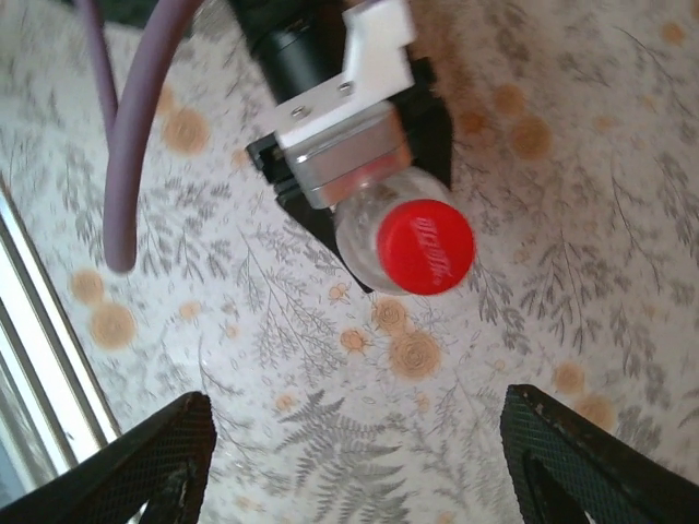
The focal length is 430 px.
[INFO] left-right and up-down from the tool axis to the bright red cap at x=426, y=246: Right by 20 mm and up by 20 mm
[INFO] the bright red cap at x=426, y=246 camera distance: 125 mm
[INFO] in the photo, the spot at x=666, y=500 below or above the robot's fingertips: Below
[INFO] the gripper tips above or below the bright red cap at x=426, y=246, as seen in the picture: Below
